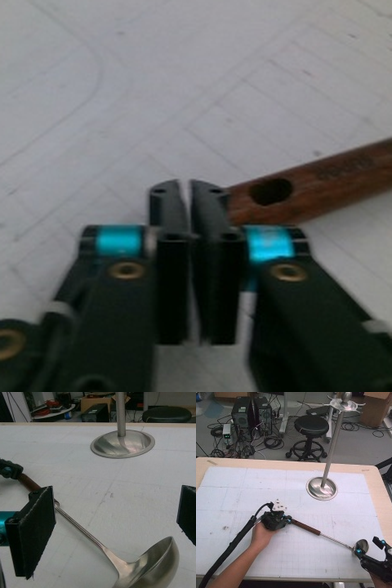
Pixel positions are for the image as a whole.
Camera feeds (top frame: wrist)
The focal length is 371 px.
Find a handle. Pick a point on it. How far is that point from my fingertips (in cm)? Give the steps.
Where the fingertips would meet: pixel (182, 216), depth ≈ 11.2 cm
Handle: pixel (373, 168), depth ≈ 11.6 cm
Ahead = object depth - fingertip depth = 11.6 - 11.2 = 0.4 cm
Right of the fingertips ≈ 6.1 cm
Down from the fingertips ≈ -1.5 cm
Distance = √(ahead² + right² + down²) = √(0.4² + 6.1² + (-1.5)²) = 6.3 cm
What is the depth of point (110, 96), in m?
0.144
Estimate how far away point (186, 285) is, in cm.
7.2
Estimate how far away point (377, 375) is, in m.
0.044
